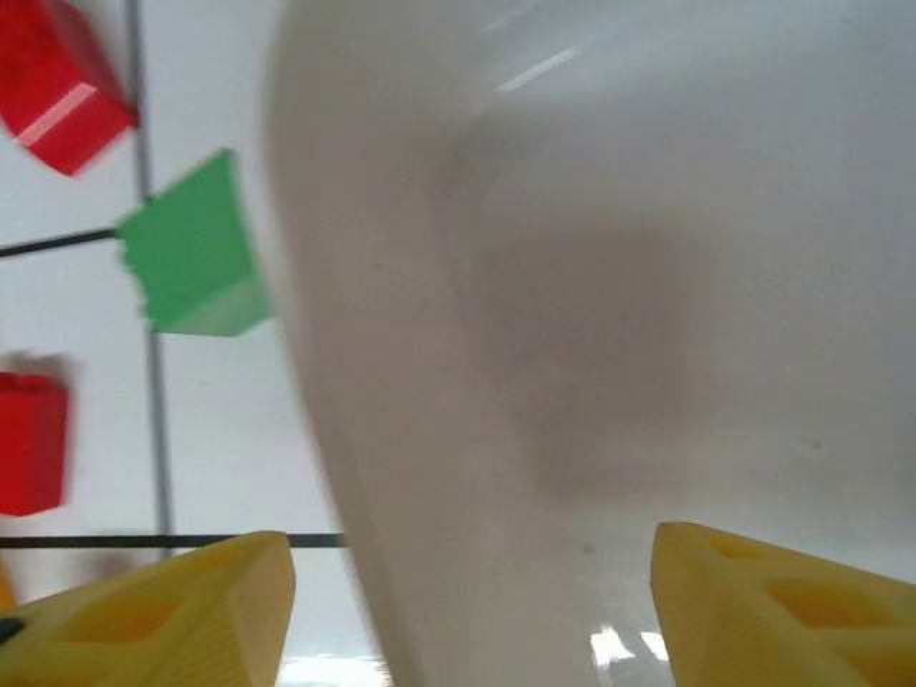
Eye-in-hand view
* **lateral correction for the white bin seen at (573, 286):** right
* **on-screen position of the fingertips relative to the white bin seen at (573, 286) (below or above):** below
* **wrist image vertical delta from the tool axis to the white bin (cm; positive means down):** -2.2
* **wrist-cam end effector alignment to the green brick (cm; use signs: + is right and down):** -6.7, -2.9
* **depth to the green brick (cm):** 13.7
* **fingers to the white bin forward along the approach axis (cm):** 6.9
